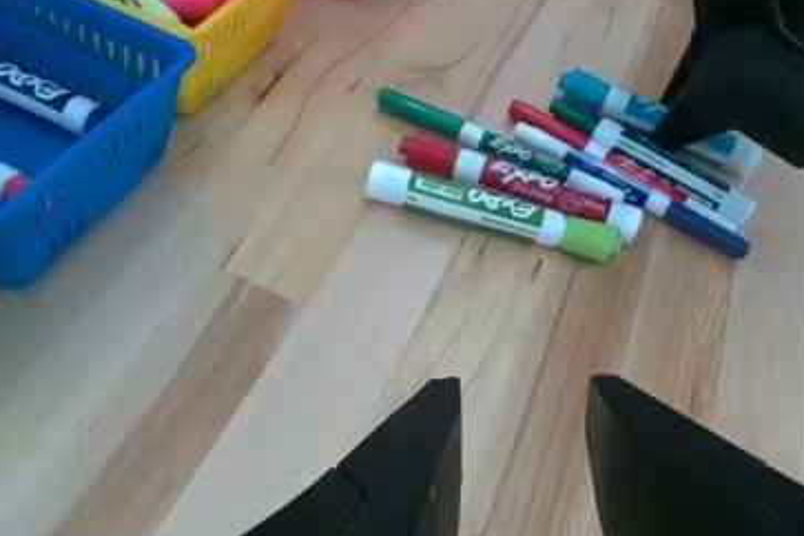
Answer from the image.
To aim the arm at the blue bin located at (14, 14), jog it 202 mm left and 62 mm up.
Relative to the camera, the blue bin sits at a depth of 301 mm.
